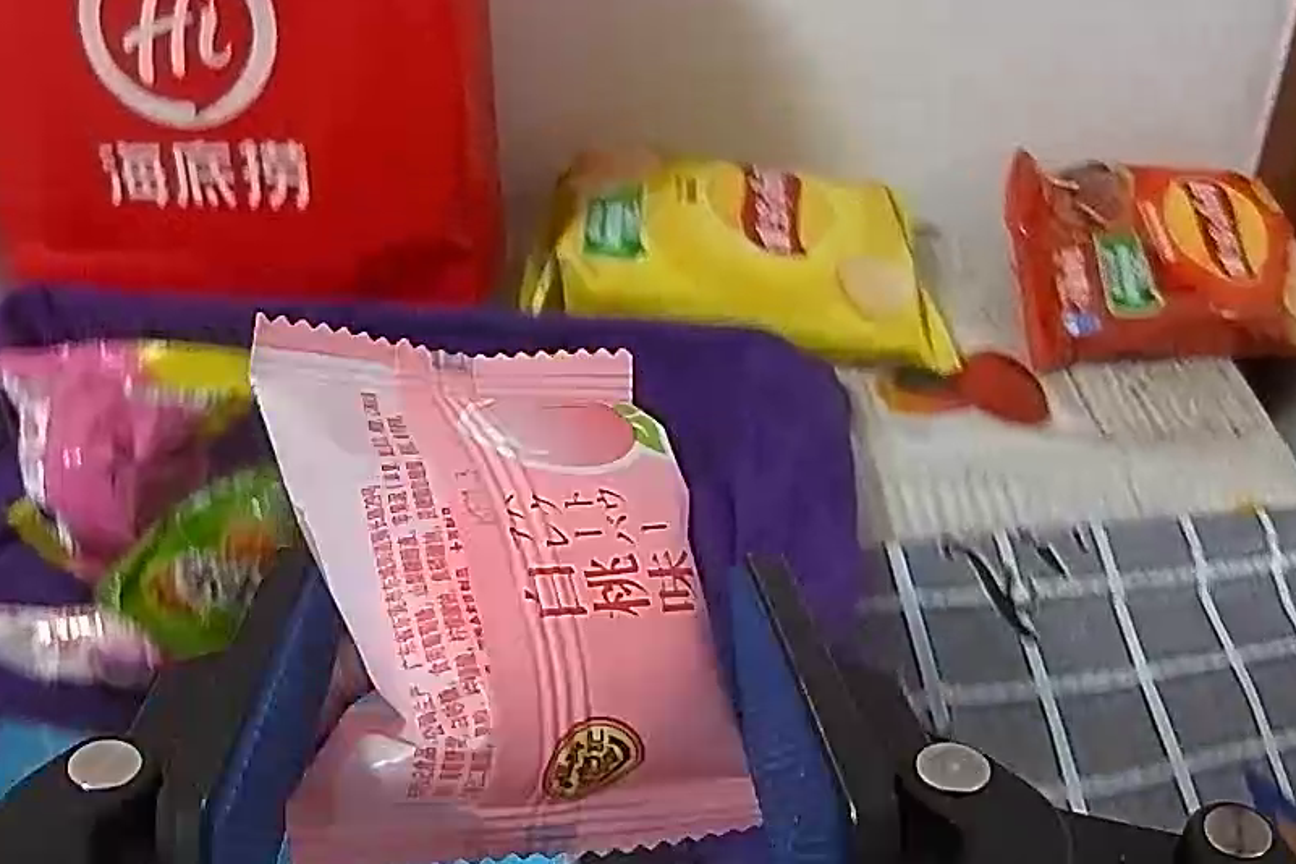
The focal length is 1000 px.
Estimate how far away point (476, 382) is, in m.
0.125
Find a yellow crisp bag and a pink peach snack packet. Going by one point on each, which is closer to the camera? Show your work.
Yellow crisp bag: at (793, 253), depth ≈ 42.5 cm
Pink peach snack packet: at (495, 516), depth ≈ 10.8 cm
Depths: 10.8 < 42.5
Closer: pink peach snack packet
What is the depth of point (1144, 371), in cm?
42.0
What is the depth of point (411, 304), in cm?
40.3
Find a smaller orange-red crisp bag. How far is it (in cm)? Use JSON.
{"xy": [1135, 261], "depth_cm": 41.7}
